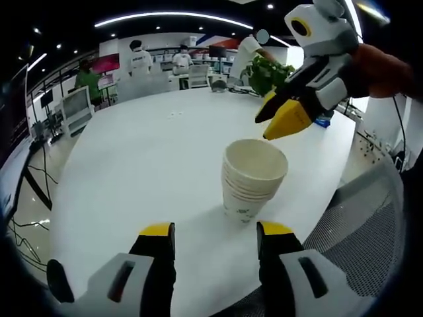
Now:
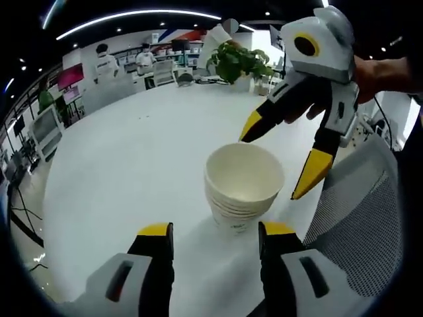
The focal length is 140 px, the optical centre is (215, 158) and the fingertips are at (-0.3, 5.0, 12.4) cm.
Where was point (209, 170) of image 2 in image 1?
[228, 154]
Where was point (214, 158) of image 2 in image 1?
[234, 147]
